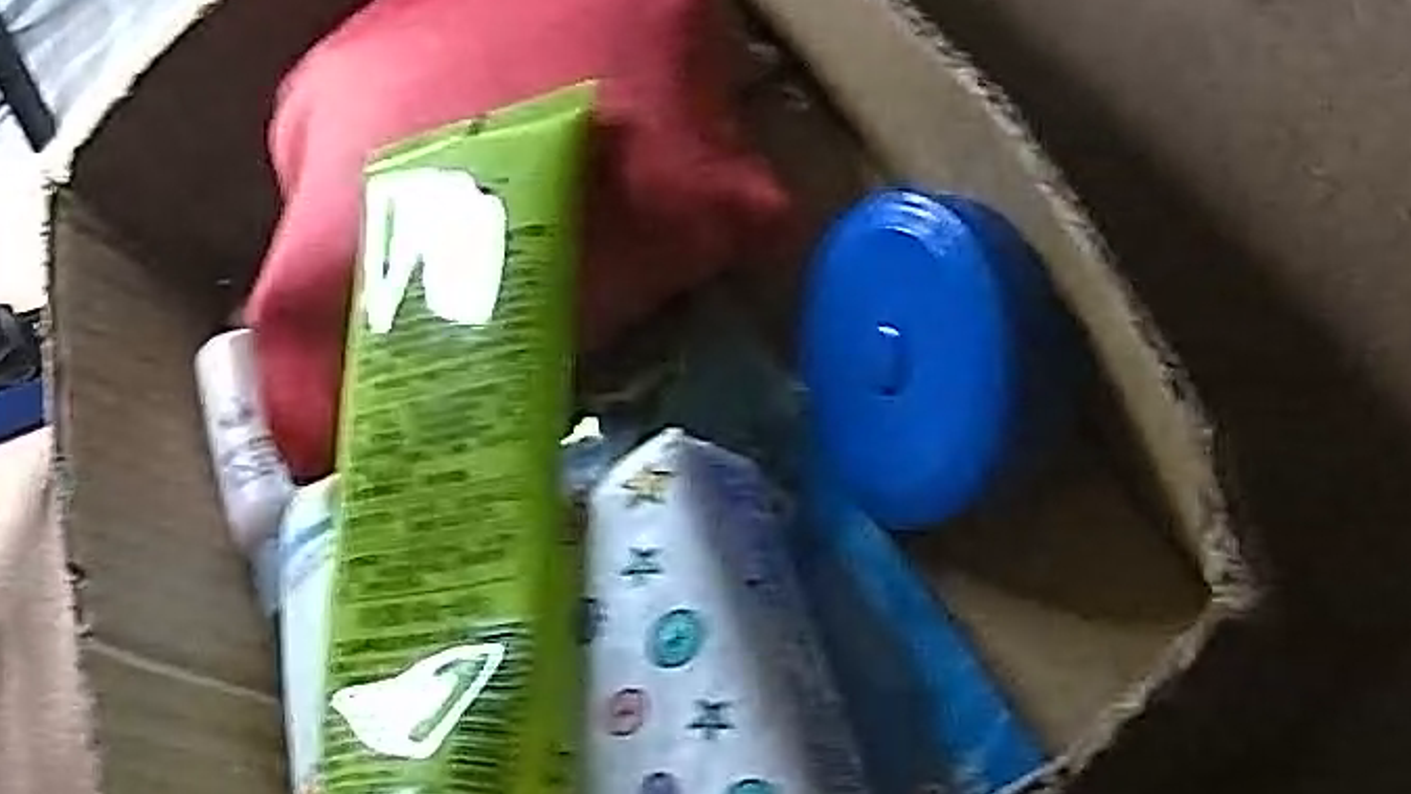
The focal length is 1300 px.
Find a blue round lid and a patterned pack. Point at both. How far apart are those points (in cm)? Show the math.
Blue round lid: at (897, 353), depth ≈ 18.7 cm
Patterned pack: at (710, 728), depth ≈ 17.1 cm
Gap in the image plane ≈ 5.9 cm
Depth gap = 18.7 - 17.1 = 1.6 cm
Total distance = √(gap in the image plane² + depth gap²) = √(5.9² + 1.6²) = 6.1 cm
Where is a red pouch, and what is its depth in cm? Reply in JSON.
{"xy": [499, 97], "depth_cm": 22.8}
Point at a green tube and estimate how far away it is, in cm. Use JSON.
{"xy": [449, 495], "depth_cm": 19.3}
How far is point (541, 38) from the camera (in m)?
0.234
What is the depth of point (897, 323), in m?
0.187
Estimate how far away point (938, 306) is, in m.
0.178
